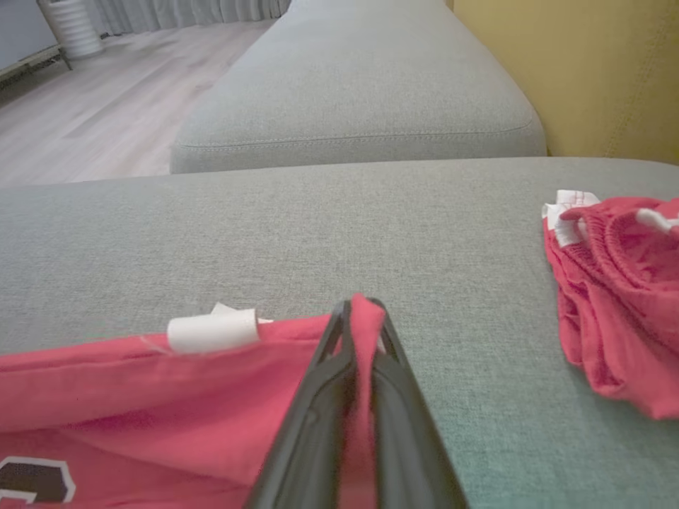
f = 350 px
The depth at point [484, 112] is 470 millimeters.
Point [590, 349] appears at a camera distance of 142 millimeters.
The range from the camera to point [348, 357] is 80 millimeters.
The range from the camera to point [477, 423] is 140 millimeters.
Going straight from point [477, 423] to point [484, 112] covers 442 millimeters.
The image puts point [168, 30] at a depth of 3181 millimeters.
Seen from the camera, point [555, 380] lies at a depth of 151 millimeters.
The depth at point [472, 280] is 200 millimeters.
